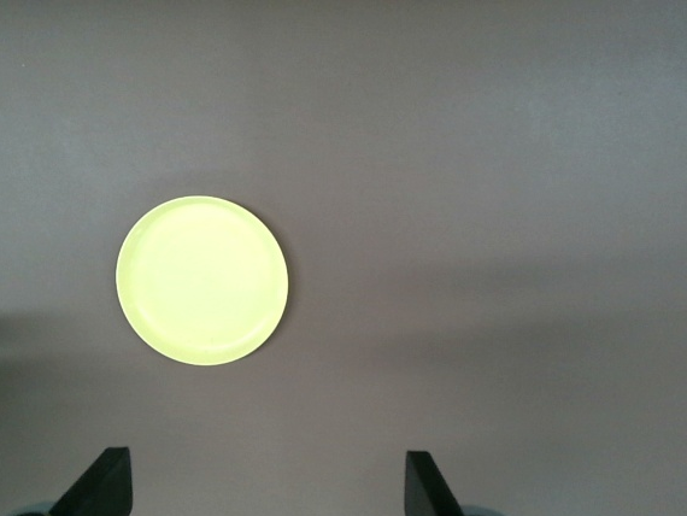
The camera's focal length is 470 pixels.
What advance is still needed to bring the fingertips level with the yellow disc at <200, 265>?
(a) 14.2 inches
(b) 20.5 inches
(a)
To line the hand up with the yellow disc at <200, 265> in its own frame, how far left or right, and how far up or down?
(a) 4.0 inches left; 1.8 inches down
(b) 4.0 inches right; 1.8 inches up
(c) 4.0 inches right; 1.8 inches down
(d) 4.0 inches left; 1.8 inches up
(d)
